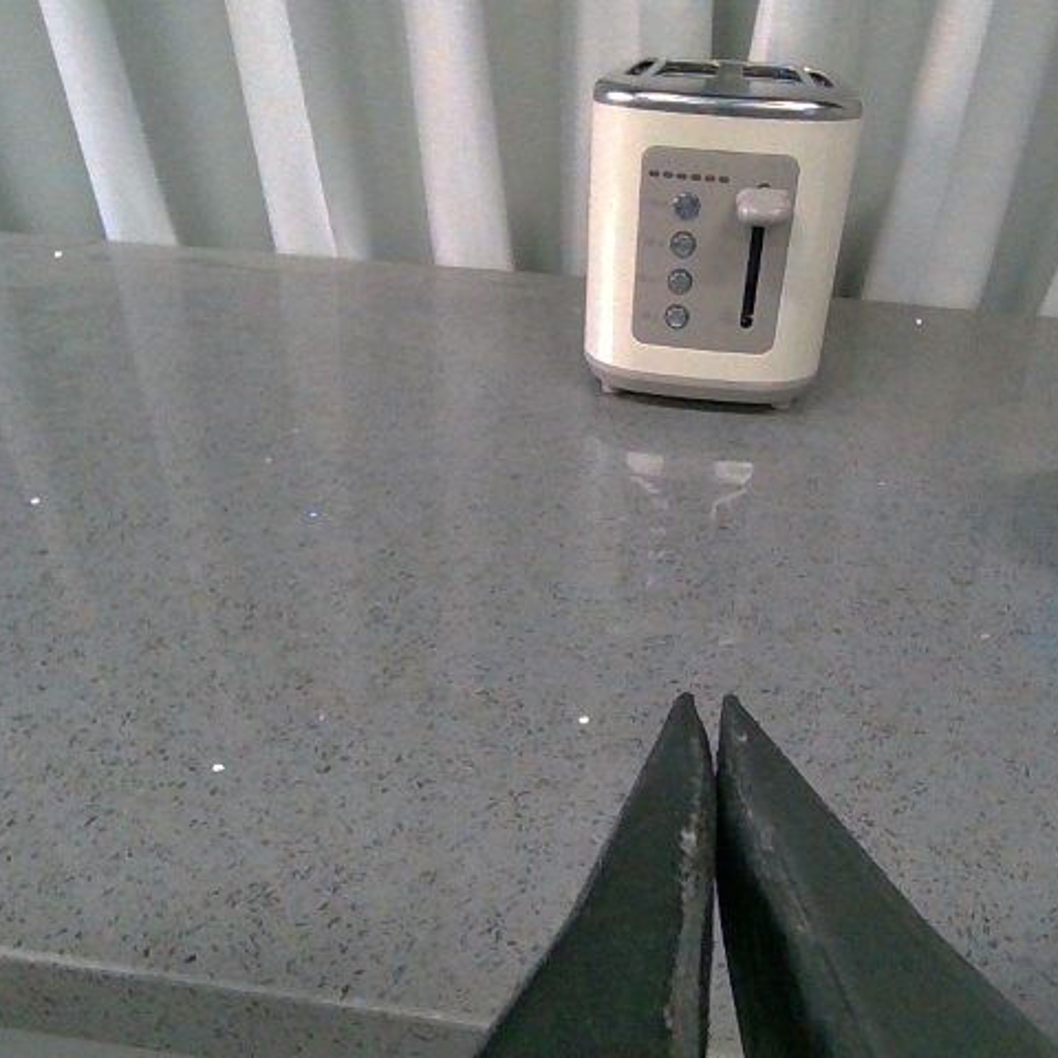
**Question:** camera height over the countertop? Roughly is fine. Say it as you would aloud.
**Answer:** Twenty-two centimetres

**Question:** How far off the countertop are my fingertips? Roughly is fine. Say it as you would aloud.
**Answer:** Fifteen centimetres

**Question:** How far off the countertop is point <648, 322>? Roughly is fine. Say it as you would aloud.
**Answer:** Six centimetres

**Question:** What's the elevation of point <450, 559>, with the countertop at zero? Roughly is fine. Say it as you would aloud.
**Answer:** Zero centimetres

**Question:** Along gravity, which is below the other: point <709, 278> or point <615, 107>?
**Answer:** Point <709, 278>

